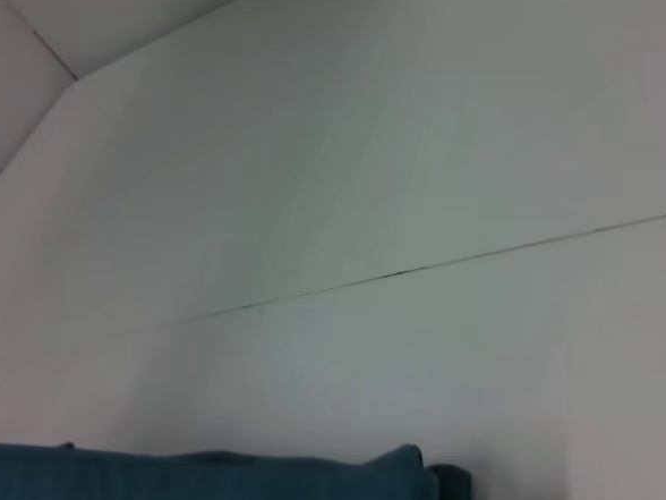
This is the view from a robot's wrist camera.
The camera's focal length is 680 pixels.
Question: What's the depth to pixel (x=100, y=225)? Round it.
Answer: roughly 0.68 metres

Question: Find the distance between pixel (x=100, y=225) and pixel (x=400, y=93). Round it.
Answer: roughly 0.33 metres

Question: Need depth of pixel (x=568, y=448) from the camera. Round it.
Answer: roughly 0.27 metres

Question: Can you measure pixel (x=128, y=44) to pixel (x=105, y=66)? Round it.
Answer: roughly 0.07 metres

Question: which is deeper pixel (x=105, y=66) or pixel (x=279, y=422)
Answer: pixel (x=105, y=66)

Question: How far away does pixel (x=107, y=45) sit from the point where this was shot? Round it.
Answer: roughly 1.07 metres

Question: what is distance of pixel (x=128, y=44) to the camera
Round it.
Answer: roughly 1.06 metres

